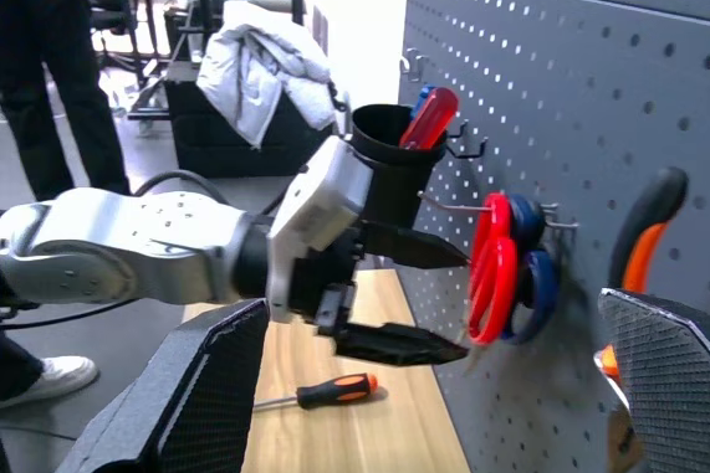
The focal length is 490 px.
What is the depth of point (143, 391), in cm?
6.6
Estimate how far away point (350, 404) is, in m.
0.516
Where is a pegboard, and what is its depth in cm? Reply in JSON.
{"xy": [594, 86], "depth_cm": 26.3}
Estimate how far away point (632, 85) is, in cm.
23.7
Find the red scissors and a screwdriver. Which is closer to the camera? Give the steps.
Red scissors: at (493, 267), depth ≈ 28.1 cm
Screwdriver: at (350, 387), depth ≈ 51.6 cm
Compare the depths: 28.1 < 51.6
Closer to the camera: red scissors
